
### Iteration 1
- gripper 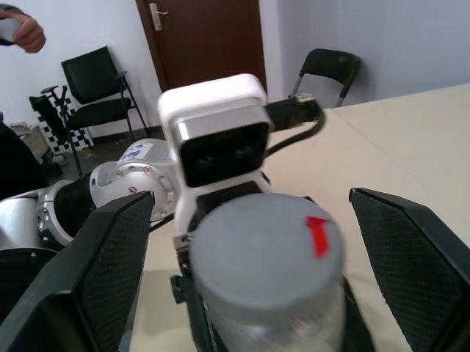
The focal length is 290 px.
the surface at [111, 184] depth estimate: 217 millimetres
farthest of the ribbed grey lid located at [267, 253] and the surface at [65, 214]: the surface at [65, 214]
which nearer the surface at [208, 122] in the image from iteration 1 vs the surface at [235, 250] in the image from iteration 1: the surface at [235, 250] in the image from iteration 1

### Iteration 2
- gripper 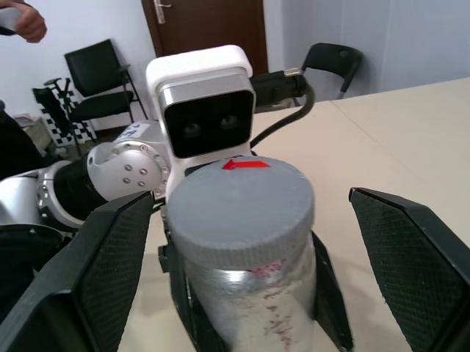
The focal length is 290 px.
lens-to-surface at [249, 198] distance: 85 millimetres
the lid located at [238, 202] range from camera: 84 millimetres
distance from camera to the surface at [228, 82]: 121 millimetres
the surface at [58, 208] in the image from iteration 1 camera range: 227 millimetres
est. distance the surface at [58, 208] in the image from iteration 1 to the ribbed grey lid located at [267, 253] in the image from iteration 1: 208 millimetres
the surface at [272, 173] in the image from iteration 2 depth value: 96 millimetres
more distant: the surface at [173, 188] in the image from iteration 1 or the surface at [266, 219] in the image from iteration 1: the surface at [173, 188] in the image from iteration 1
